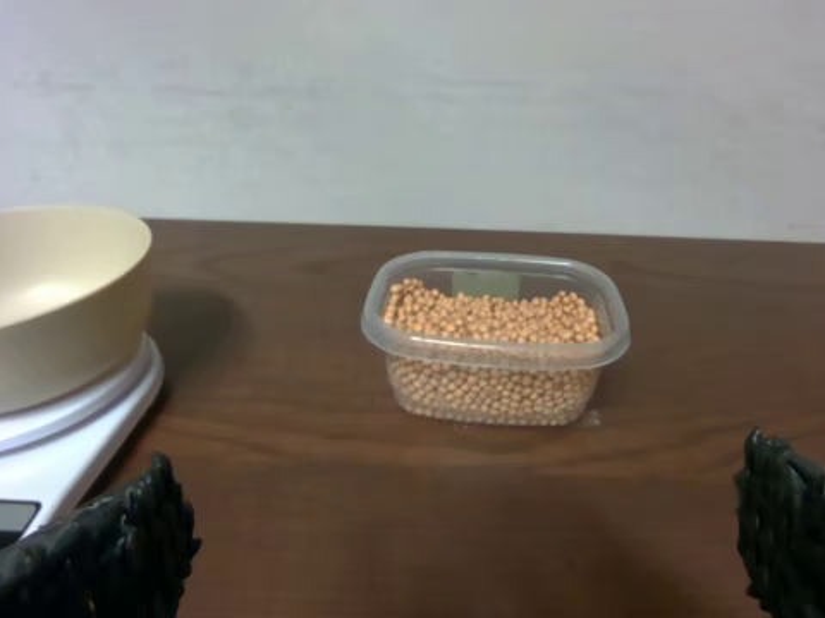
Query: Would lining up on the small white rectangular digital scale located at (0, 471) mean heading right?
Result: nope
Query: How much approach distance remains between the fingertips and the cream-white bowl located at (28, 280) in centimeters? Tell me briefly.
Result: Around 27.7 centimeters forward.
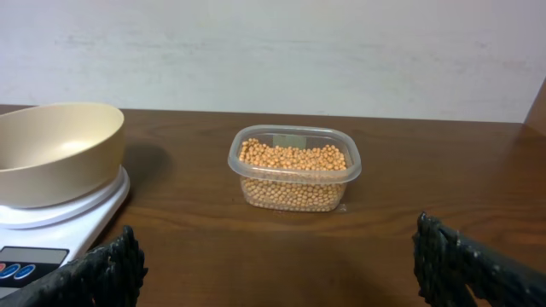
Query: Would lining up on the white scale located at (48, 234) mean heading right?
Result: nope
Query: How much approach distance remains between the fingertips and the white scale located at (48, 234) in centimeters? Tell me briefly.
Result: Around 14.9 centimeters forward.
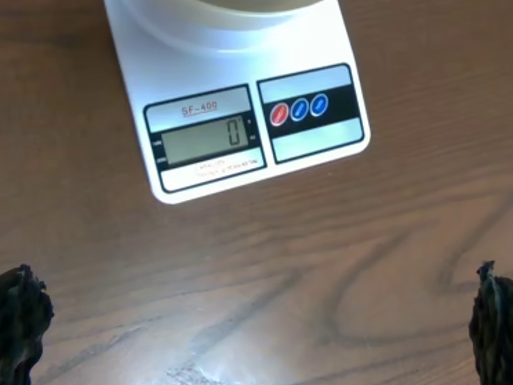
Query: How much approach distance remains between the fingertips and the white scale located at (250, 115) in centimeters? Tell me briefly.
Result: Around 19.5 centimeters forward.
